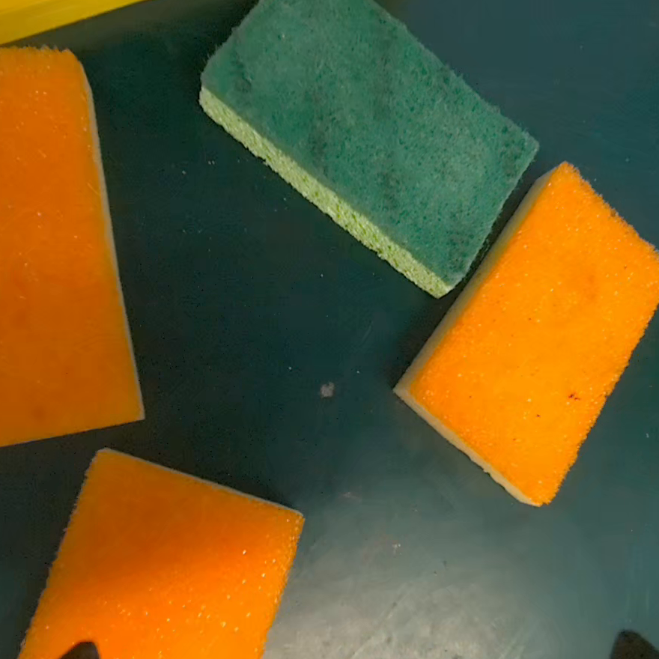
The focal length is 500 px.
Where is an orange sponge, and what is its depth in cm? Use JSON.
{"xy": [514, 372], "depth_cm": 19.4}
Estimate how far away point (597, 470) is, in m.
0.223
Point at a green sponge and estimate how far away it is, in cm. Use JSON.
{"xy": [324, 85], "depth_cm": 18.4}
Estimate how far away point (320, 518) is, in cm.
19.0
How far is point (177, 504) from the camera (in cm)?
15.9
